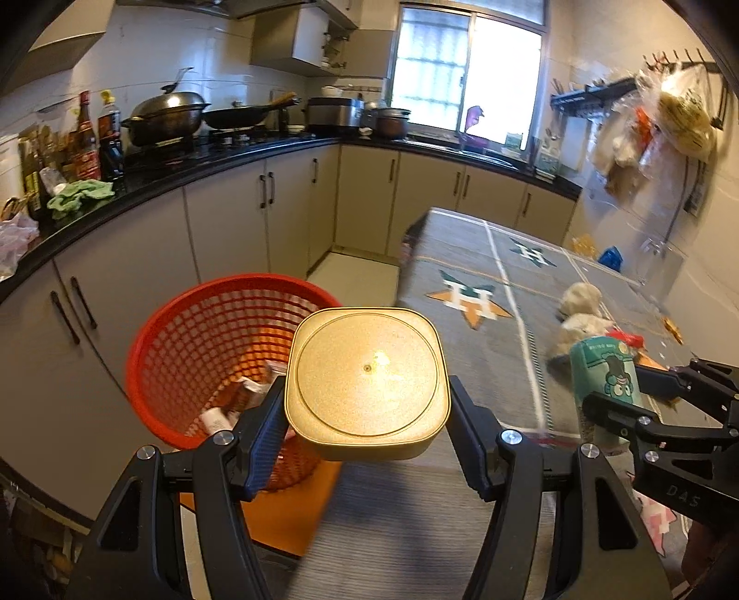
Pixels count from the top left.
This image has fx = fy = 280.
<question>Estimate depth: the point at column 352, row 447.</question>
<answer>8.8 centimetres</answer>
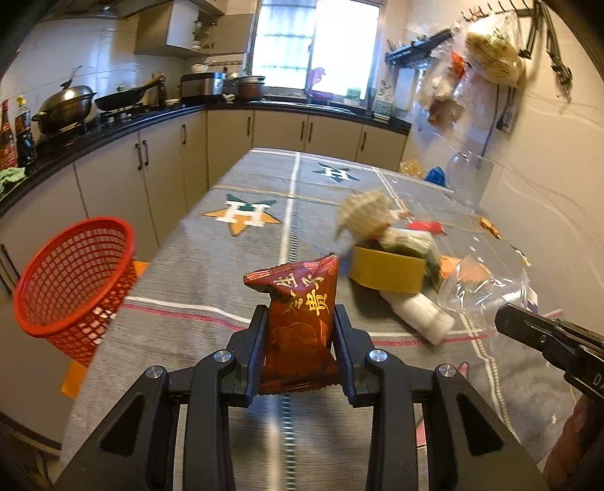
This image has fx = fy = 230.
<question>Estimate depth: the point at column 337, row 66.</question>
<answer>154.8 centimetres</answer>
